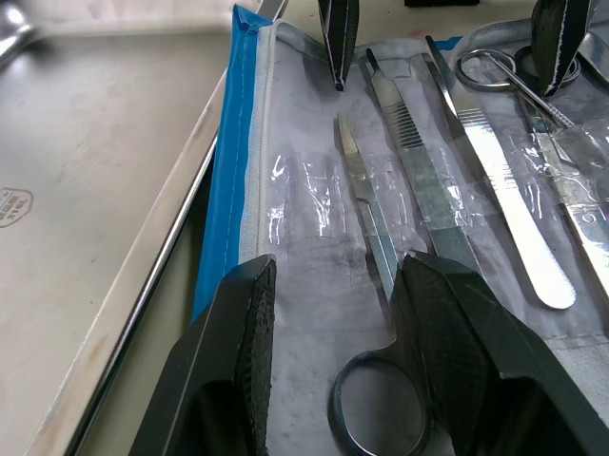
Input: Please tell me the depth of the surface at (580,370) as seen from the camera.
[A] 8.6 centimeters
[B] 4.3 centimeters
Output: [A]
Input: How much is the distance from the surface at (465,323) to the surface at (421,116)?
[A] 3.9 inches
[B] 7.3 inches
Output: [A]
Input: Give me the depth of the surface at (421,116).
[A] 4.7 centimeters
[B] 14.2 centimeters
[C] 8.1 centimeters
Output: [B]
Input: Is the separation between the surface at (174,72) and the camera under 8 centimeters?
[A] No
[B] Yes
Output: [A]
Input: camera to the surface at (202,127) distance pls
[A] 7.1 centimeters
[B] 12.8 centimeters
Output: [B]
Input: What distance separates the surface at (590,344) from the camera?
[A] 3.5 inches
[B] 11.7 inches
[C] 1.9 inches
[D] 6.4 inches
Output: [A]
